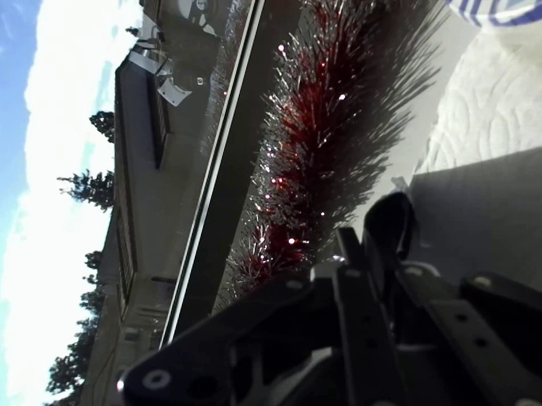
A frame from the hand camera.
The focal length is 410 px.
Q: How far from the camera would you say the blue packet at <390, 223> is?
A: 17.4 centimetres.
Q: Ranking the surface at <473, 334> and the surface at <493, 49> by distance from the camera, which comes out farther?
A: The surface at <493, 49>.
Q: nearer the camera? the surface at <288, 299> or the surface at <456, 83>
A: The surface at <288, 299>.
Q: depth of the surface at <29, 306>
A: 471.7 centimetres.
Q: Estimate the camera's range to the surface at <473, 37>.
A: 20.6 centimetres.
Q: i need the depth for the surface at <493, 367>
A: 7.8 centimetres.
